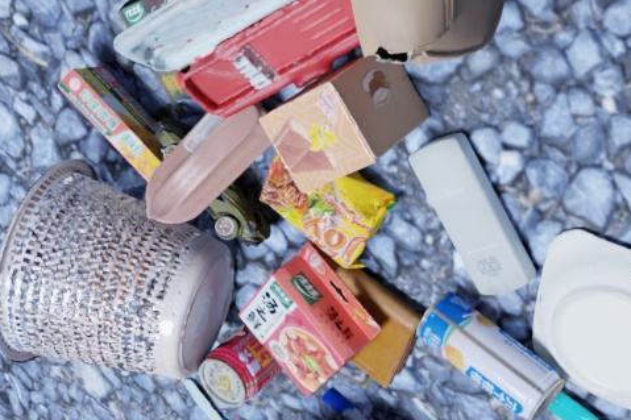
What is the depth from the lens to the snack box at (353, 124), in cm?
103.7
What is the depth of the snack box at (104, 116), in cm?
121.4
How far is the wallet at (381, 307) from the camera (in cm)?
121.2
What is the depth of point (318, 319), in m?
1.17
